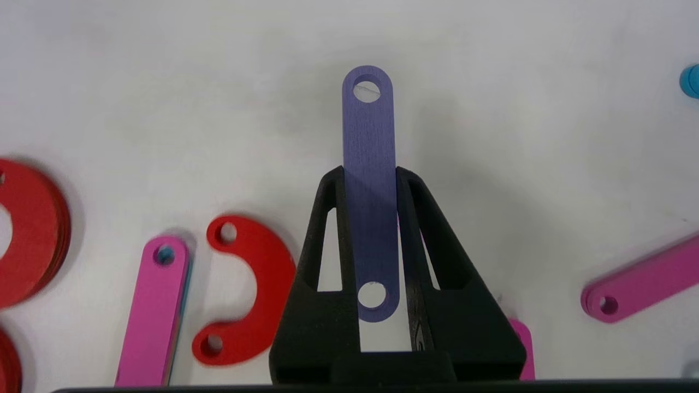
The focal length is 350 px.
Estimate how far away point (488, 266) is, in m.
0.17
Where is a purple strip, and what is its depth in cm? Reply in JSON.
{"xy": [368, 131], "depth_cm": 12.4}
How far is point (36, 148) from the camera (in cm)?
17.0
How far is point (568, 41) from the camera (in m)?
0.19
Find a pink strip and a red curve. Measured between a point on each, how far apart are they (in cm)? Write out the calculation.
Pink strip: pixel (153, 311), depth ≈ 15.7 cm
Red curve: pixel (274, 287), depth ≈ 16.2 cm
Gap across the image ≈ 5.4 cm
Depth gap = 16.2 - 15.7 = 0.5 cm
Total distance = sqrt(gap across the image^2 + depth gap^2) = sqrt(5.4^2 + 0.5^2) = 5.4 cm
